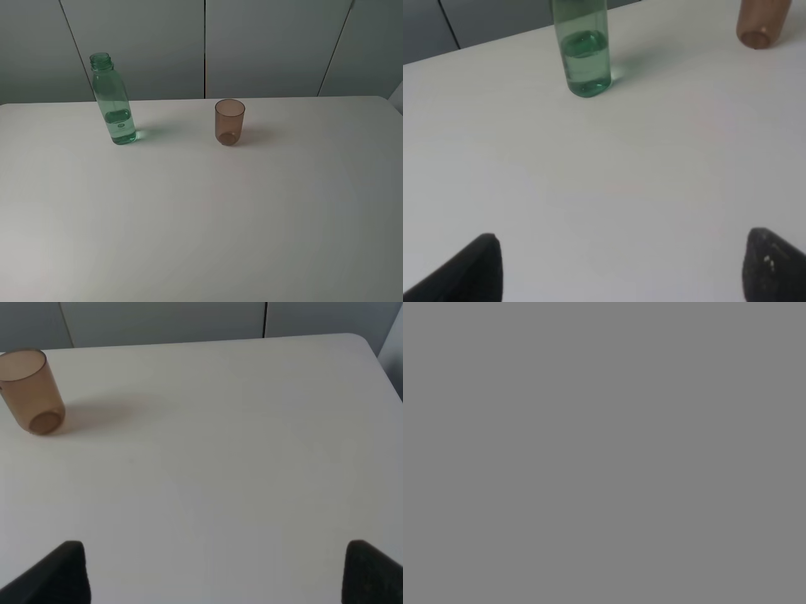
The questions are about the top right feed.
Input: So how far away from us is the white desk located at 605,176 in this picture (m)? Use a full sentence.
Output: The camera is separated from the white desk located at 605,176 by 0.411 m.
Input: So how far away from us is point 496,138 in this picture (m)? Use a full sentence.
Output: The estimated depth of point 496,138 from the camera is 0.474 m.
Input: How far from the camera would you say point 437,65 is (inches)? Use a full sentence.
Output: The z-distance from the camera to point 437,65 is 23.1 in.
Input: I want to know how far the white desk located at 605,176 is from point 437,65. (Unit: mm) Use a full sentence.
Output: The white desk located at 605,176 and point 437,65 are 347 mm apart.
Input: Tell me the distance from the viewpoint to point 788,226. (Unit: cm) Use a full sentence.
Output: Relative to the camera, point 788,226 sits at a depth of 35.0 cm.
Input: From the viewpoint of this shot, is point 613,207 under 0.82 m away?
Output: yes
